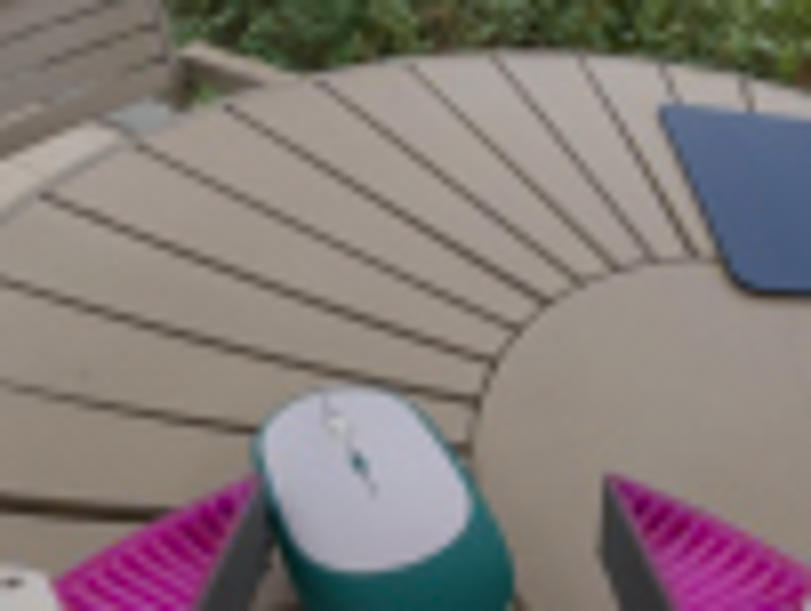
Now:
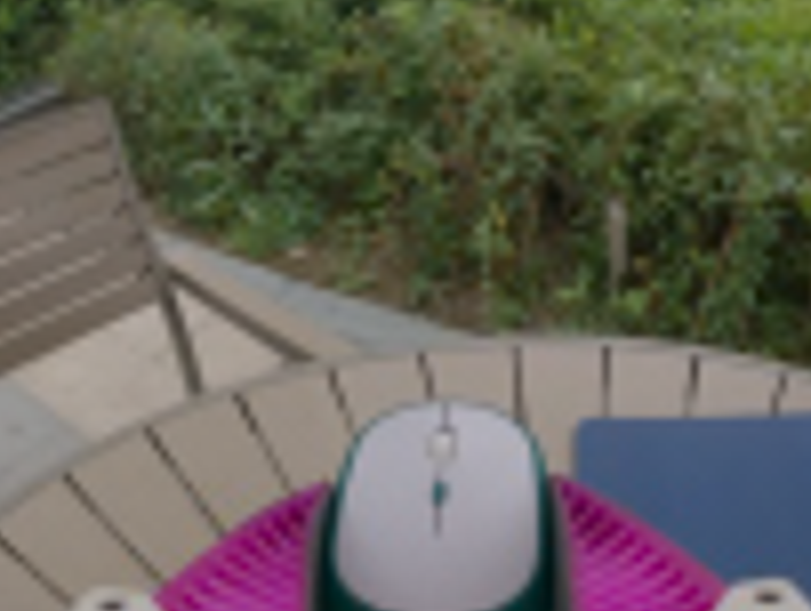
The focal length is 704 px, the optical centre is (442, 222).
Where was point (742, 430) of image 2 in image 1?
[796, 133]
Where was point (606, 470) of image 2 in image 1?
[696, 136]
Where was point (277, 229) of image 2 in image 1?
hidden
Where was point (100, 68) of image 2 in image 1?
out of view
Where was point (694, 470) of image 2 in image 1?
[772, 145]
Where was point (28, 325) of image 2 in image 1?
[33, 107]
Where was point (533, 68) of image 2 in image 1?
out of view
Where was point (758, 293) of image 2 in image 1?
hidden
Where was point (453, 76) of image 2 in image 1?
out of view
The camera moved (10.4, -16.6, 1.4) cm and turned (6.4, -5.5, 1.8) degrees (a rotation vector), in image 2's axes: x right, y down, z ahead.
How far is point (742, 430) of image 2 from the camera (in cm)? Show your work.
Same point in image 1: (796, 133)
Lens distortion: too large to triangulate
Depth by eye ≈ 42.4 cm
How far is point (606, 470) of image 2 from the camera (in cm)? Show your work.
Same point in image 1: (696, 136)
Lens distortion: too large to triangulate
Depth by eye ≈ 40.6 cm
